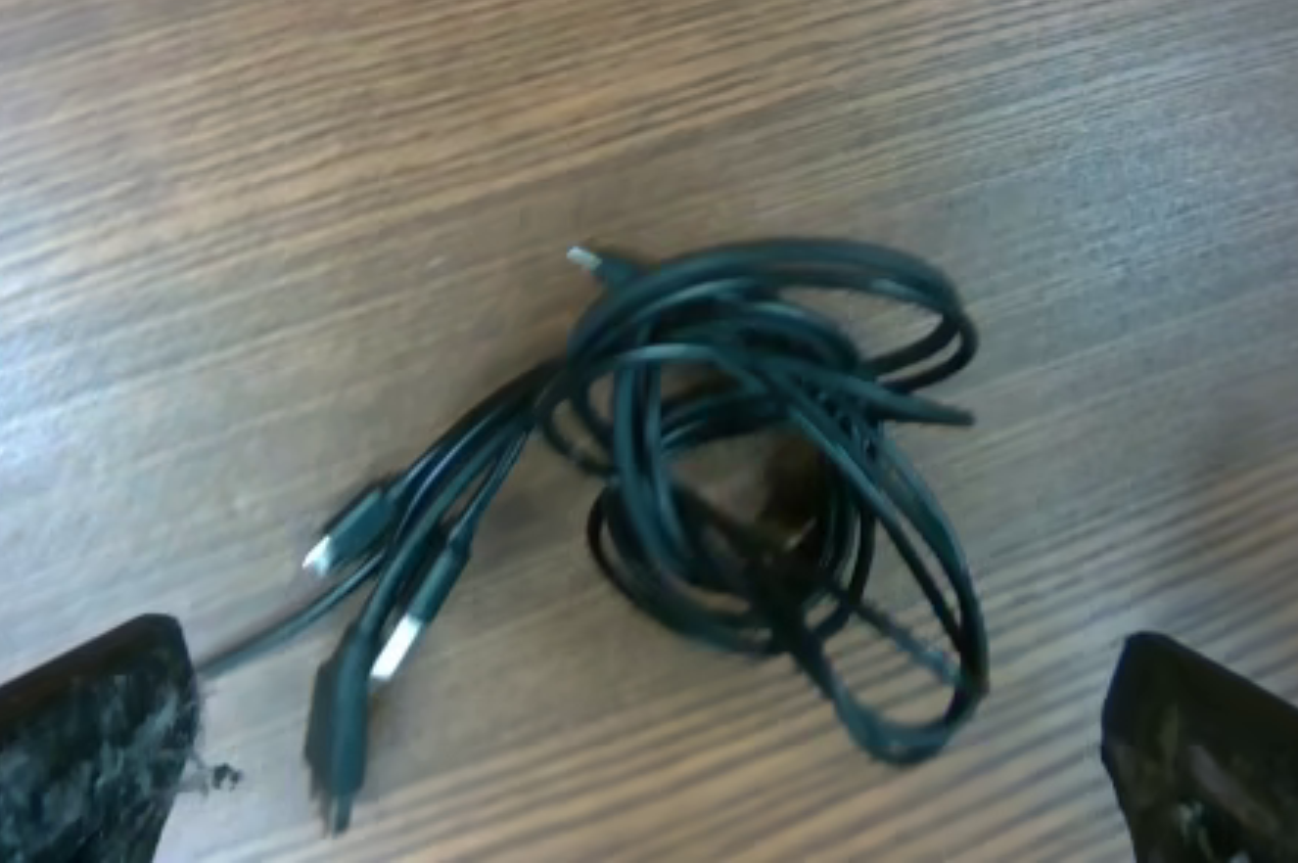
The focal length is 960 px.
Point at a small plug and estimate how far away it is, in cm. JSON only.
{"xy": [350, 535], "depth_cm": 20.1}
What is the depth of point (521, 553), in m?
0.214
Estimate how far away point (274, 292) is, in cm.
20.1
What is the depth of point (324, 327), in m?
0.203
